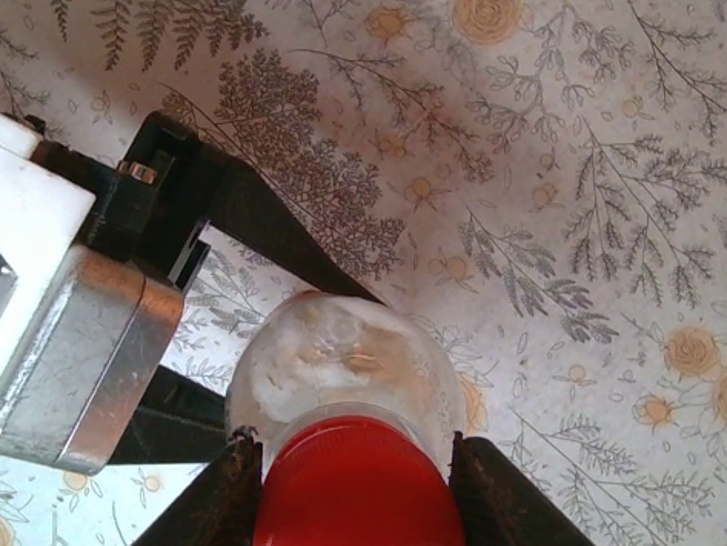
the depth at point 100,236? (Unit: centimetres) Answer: 12.2 centimetres.
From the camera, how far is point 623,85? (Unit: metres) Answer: 0.333 metres.
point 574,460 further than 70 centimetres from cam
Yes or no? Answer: No.
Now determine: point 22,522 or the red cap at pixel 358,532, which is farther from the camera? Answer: Point 22,522.
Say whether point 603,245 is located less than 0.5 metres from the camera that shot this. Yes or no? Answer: Yes.
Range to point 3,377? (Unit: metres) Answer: 0.114 metres.
